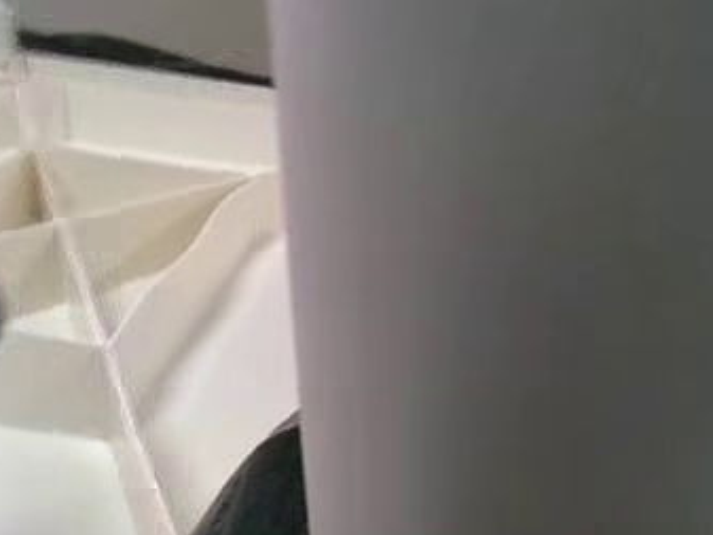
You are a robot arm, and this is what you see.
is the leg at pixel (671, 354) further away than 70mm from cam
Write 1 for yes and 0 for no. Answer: 0
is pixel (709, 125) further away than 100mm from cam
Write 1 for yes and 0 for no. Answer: 0
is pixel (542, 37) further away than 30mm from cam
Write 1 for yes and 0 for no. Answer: 1
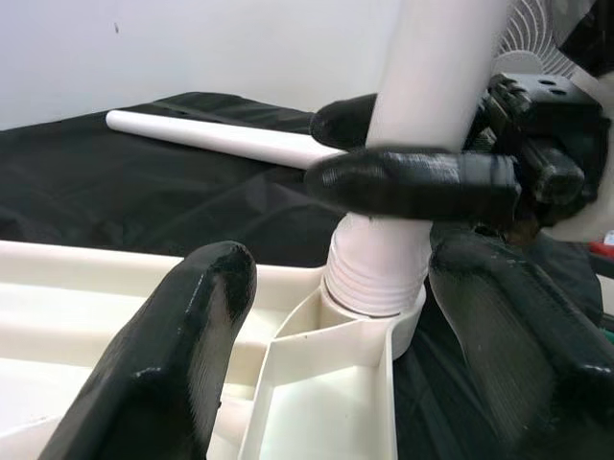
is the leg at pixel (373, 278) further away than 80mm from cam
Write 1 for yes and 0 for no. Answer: 1
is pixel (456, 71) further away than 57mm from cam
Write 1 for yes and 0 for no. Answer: 1
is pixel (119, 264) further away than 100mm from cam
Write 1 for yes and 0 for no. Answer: 1
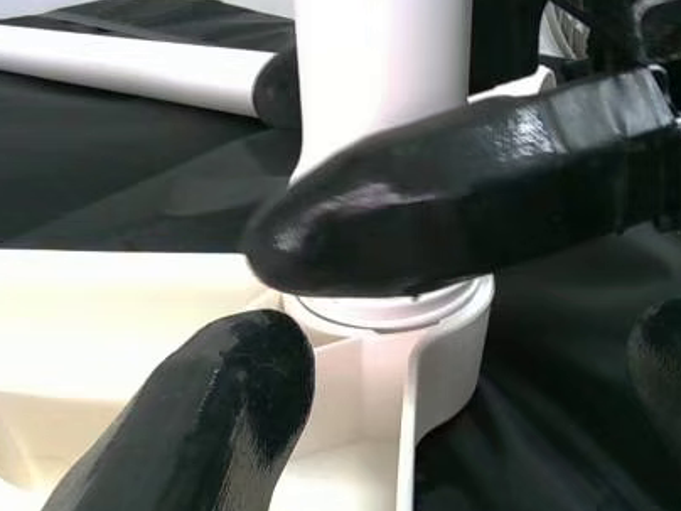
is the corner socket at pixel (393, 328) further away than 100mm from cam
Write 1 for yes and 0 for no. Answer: 1
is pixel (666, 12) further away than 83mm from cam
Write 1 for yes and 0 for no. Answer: 1
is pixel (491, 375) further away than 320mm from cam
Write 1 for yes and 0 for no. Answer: 0
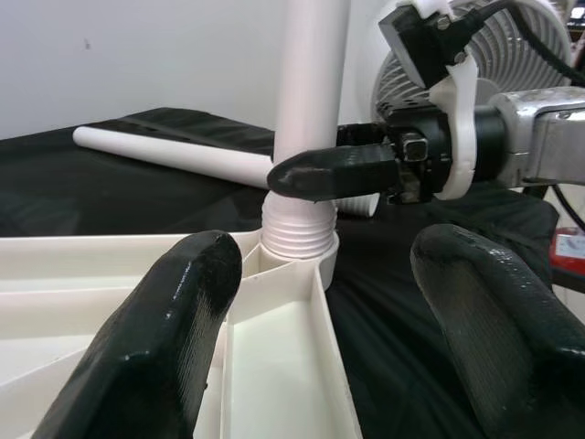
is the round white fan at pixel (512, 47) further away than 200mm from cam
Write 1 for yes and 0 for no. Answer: 1
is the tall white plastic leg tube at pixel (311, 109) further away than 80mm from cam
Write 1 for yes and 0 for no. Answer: 1
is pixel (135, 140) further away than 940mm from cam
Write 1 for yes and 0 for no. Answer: 0
